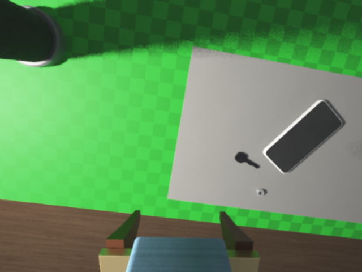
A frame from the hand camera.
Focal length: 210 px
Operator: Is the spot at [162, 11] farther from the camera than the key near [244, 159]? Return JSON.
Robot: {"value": false}
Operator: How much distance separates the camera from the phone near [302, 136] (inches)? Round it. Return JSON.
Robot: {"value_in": 16}
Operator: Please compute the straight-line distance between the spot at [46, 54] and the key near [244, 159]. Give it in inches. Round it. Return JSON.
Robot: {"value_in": 15}
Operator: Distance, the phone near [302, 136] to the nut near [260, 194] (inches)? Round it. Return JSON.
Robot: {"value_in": 6}
